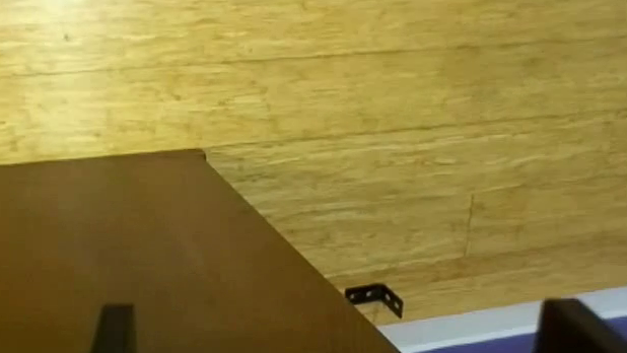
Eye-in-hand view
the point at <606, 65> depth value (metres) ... 1.596
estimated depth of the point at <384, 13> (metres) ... 1.345
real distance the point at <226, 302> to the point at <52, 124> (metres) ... 0.587
